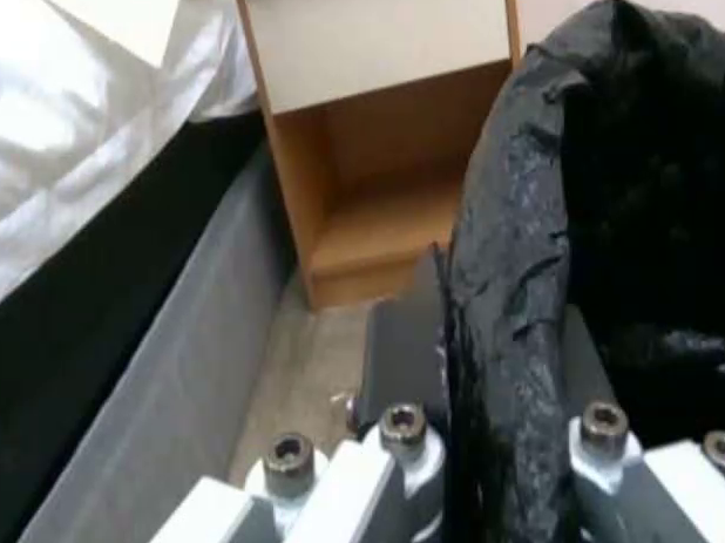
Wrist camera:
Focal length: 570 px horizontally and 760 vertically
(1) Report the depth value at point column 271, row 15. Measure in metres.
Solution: 0.852 metres
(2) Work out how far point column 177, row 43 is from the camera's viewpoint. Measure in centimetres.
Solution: 67.9 centimetres
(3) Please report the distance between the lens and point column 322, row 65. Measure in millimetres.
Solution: 867 millimetres
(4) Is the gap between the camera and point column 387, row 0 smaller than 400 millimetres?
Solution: no
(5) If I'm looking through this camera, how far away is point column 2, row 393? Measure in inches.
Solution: 19.9 inches
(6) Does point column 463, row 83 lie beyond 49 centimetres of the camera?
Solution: yes
